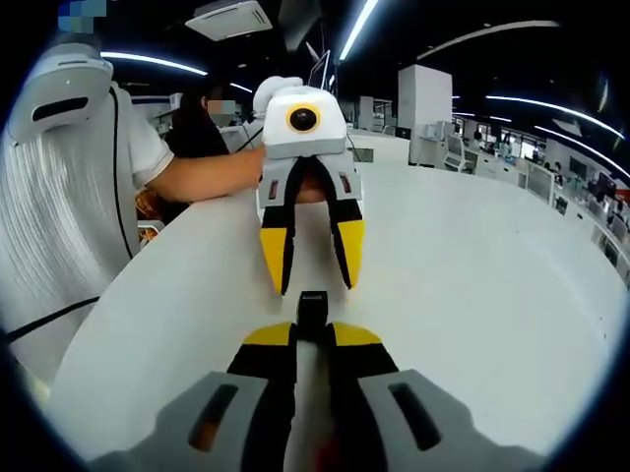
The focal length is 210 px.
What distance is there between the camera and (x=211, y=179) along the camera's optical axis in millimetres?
324

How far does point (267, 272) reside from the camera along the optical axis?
0.608 feet

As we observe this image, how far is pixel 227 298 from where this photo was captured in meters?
0.156

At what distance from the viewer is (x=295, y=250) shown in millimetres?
215

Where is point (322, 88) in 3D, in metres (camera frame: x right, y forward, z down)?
(0.027, 0.634, -0.532)

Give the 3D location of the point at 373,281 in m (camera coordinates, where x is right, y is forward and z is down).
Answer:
(0.051, 0.172, 0.043)

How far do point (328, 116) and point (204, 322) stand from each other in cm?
19.5

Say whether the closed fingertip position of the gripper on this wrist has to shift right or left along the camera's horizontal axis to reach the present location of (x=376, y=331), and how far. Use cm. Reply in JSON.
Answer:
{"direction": "right", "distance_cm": 3.1}

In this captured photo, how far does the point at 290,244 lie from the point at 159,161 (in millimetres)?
325

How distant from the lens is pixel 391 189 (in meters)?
0.389

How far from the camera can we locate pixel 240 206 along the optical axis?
32.4cm

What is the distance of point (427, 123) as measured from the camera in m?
3.427

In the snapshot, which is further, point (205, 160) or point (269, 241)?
point (205, 160)

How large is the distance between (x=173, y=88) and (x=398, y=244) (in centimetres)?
566.7

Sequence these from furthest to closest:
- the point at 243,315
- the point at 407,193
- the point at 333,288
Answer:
the point at 407,193
the point at 333,288
the point at 243,315

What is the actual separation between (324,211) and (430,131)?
428.0cm

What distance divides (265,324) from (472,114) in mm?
6432

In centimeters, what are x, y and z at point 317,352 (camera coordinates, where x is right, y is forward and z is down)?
(0.2, 11.6, 7.6)

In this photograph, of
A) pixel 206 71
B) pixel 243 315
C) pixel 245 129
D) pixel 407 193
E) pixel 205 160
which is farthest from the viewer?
pixel 206 71

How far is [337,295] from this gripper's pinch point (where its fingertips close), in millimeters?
33

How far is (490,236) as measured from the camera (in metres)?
0.228

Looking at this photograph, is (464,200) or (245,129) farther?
(245,129)

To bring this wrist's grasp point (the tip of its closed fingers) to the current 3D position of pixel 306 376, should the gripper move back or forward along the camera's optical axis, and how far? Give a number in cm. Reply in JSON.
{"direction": "back", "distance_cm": 2.6}

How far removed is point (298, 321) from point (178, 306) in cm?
10.8

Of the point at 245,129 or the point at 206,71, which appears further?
the point at 206,71

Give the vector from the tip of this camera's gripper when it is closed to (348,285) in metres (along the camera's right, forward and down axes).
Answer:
(0.013, 0.017, -0.017)

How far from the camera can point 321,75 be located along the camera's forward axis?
635 mm
